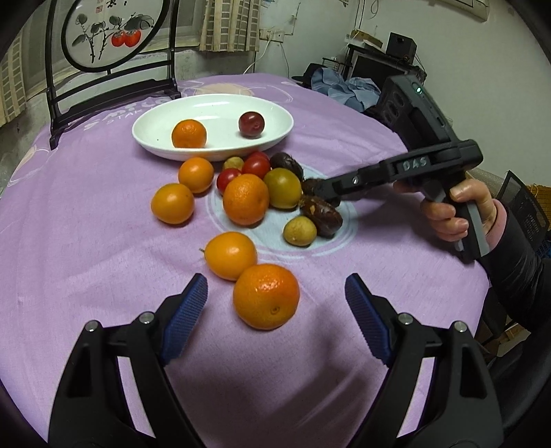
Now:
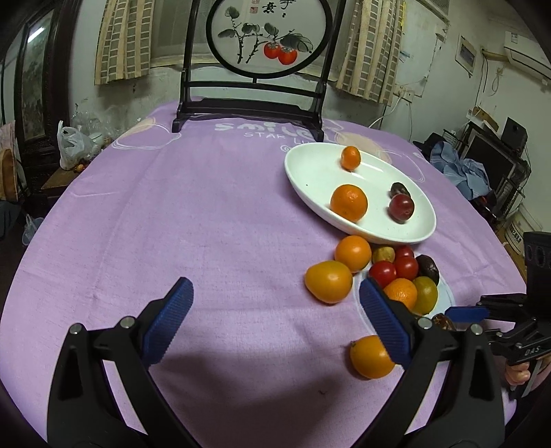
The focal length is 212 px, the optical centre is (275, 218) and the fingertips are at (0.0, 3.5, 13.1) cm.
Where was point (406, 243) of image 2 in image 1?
[255, 149]
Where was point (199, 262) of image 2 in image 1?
[76, 237]
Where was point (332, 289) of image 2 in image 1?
[174, 208]
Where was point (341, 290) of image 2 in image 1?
[183, 206]
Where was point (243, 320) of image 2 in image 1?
[111, 265]
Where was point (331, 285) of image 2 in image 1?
[171, 204]
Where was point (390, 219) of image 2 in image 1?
[242, 138]
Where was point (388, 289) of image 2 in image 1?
[227, 189]
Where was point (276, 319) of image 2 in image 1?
[134, 253]
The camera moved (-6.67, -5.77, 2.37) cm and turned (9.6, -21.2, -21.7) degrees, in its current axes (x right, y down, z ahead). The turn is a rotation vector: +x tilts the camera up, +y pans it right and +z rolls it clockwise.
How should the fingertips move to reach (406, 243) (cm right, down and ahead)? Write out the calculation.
In image 1: (255, 149)
Lens distortion: too large to triangulate
Depth ≈ 20.4 cm
Right of the camera ≈ 14.8 cm
Down from the camera ≈ 2.8 cm
From the fingertips = (right, down, depth) − fingertips = (14.8, 2.8, 20.4) − (0.0, 3.5, 13.1) = (14.8, -0.7, 7.3) cm
If I closed now, would that point be between the fingertips? no
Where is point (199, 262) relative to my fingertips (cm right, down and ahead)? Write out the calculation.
In image 1: (76, 237)
Lens distortion: too large to triangulate
Depth ≈ 18.3 cm
Right of the camera ≈ -6.9 cm
Down from the camera ≈ 4.0 cm
From the fingertips = (right, down, depth) − fingertips = (-6.9, 4.0, 18.3) − (0.0, 3.5, 13.1) = (-6.9, 0.5, 5.2) cm
If I closed now, would that point be between the fingertips? no
